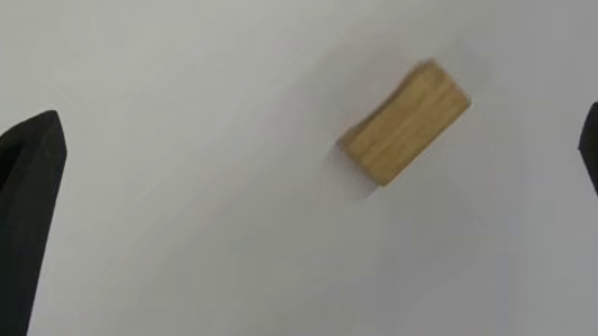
Could you tell me how long the arched block seen at (402,123) is in the real world?
A. 0.030 m B. 0.062 m C. 0.043 m
B. 0.062 m
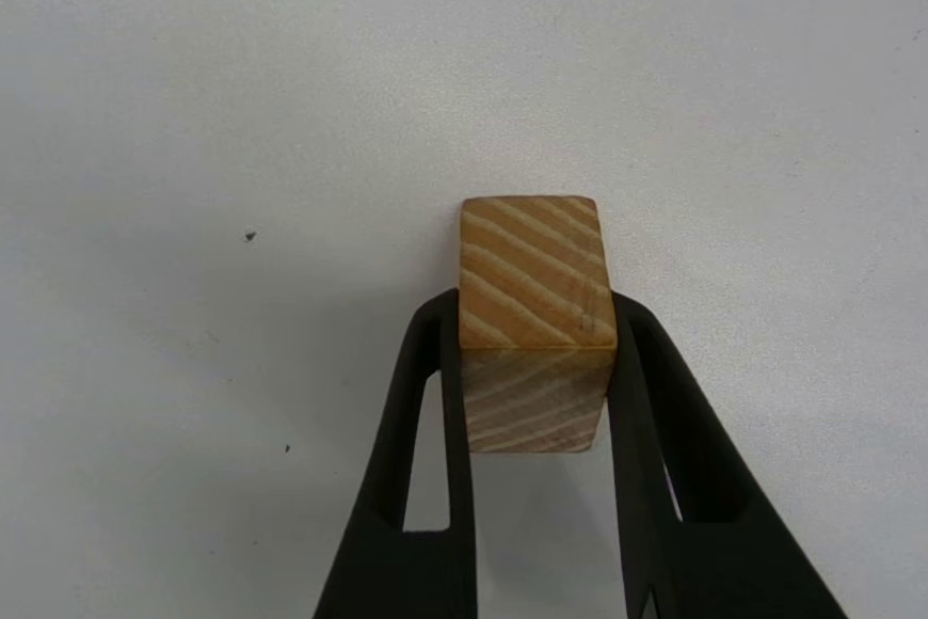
Could you tell me how long the triangular building block seen at (537,304) is in the real world?
A. 0.048 m B. 0.023 m
A. 0.048 m
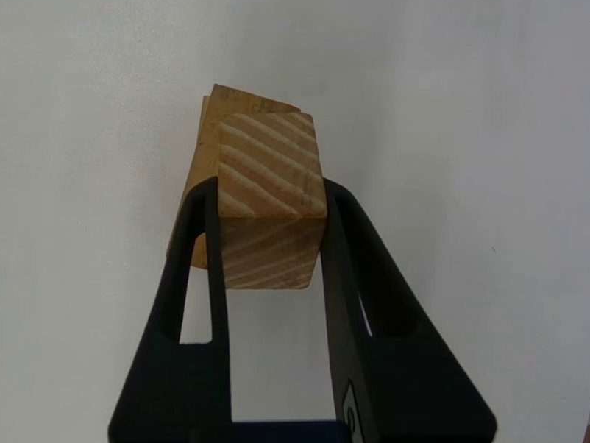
Could you tell me how long the triangular block seen at (271,189) is in the real world?
A. 0.101 m B. 0.048 m
B. 0.048 m
